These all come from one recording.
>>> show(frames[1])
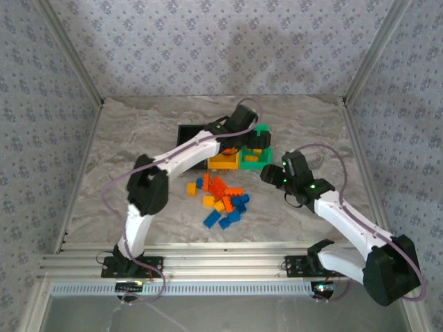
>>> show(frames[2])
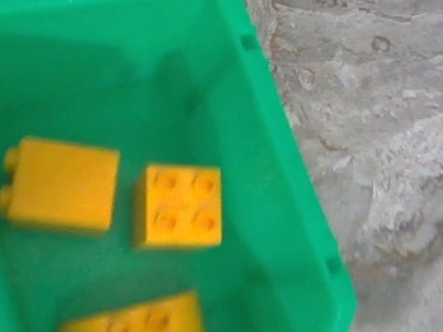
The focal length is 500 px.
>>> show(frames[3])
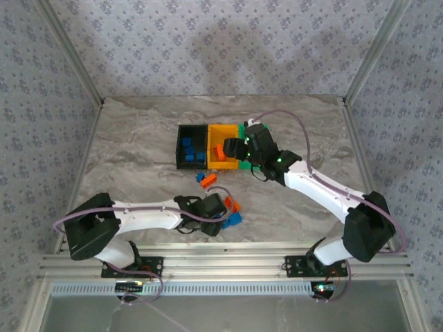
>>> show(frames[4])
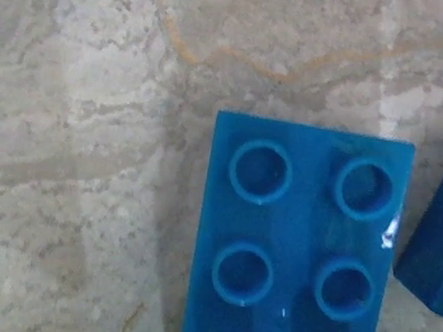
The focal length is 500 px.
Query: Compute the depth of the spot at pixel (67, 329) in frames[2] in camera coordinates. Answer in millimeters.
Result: ~199 mm
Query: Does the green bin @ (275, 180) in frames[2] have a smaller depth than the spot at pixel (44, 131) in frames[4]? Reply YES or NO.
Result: NO
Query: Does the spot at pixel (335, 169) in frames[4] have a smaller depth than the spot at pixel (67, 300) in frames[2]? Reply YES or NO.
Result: YES
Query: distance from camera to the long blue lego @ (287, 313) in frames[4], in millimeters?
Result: ~79 mm
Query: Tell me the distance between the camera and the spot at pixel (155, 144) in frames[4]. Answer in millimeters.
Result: ~97 mm
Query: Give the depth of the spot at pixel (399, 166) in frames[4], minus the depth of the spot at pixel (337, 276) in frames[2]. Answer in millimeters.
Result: -102 mm
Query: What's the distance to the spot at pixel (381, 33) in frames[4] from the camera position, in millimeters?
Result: ~94 mm
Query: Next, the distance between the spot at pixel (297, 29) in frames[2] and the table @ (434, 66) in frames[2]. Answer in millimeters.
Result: ~100 mm
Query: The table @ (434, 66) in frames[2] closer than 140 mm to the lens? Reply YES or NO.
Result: NO
